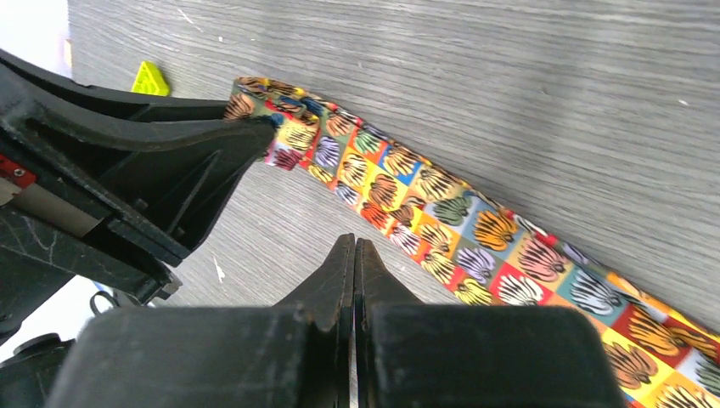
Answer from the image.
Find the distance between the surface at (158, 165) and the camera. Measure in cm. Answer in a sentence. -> The depth is 14.6 cm.
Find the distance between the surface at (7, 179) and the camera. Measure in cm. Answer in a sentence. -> The depth is 9.6 cm.
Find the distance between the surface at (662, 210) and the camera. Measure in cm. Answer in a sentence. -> The depth is 13.6 cm.
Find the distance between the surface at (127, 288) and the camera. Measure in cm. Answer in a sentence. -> The depth is 14.7 cm.
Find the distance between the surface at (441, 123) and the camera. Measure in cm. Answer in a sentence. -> The depth is 18.0 cm.
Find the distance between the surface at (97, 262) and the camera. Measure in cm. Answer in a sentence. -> The depth is 12.9 cm.
